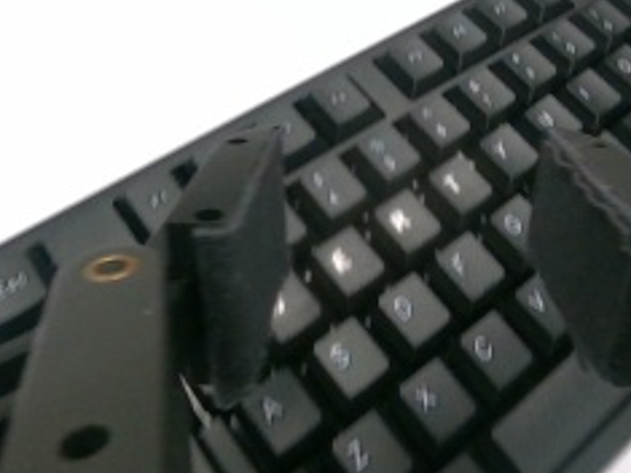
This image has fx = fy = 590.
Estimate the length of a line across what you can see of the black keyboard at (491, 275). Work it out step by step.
True size ~ 13.0 cm
Opposite edges: (370, 49), (597, 472)
Size in the image = sqrt((597 - 370)**2 + (472 - 49)**2) = 480 px
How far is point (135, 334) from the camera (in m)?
0.07
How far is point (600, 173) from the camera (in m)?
0.09
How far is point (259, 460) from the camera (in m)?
0.12
